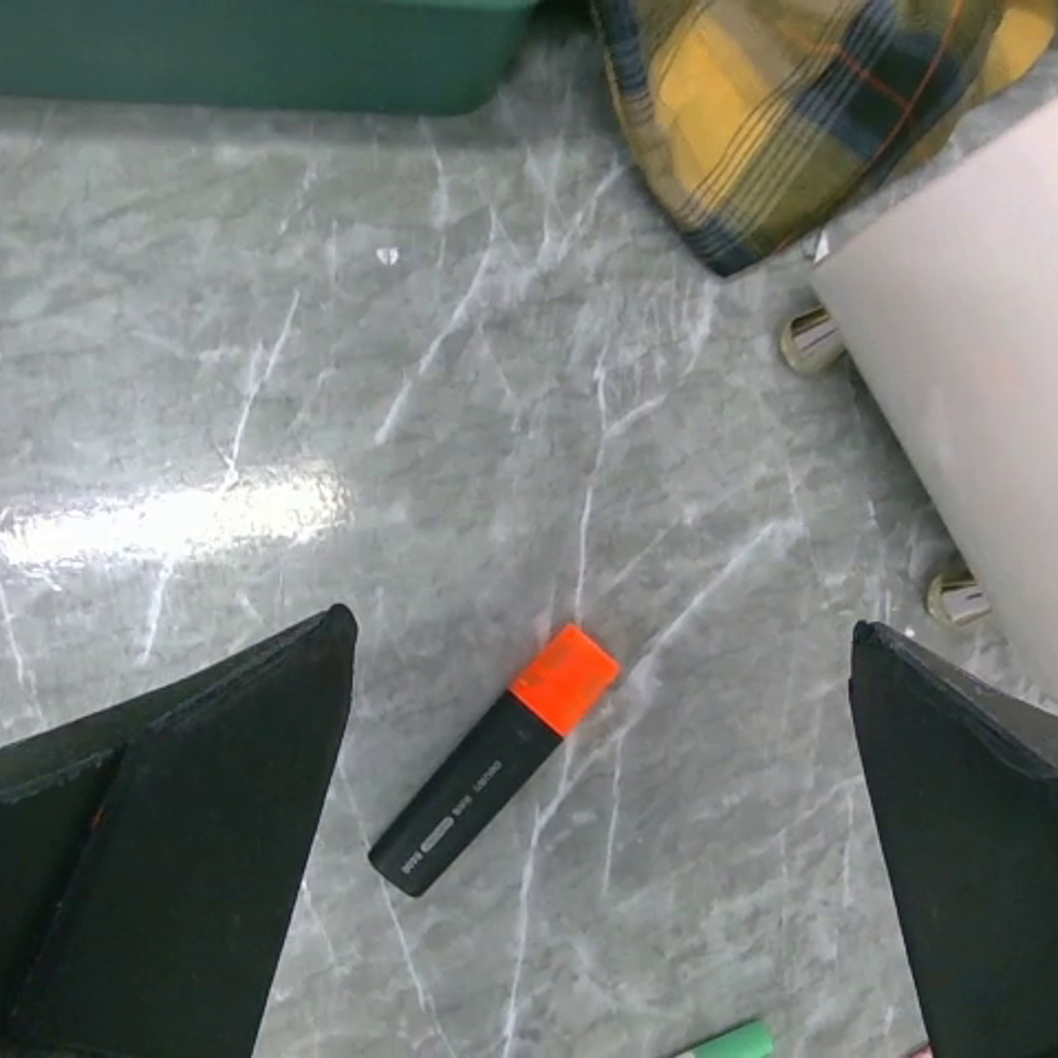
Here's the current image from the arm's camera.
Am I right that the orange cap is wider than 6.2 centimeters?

nope

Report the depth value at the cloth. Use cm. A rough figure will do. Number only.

32

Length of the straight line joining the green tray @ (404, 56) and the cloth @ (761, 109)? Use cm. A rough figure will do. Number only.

13

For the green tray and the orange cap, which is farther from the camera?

orange cap

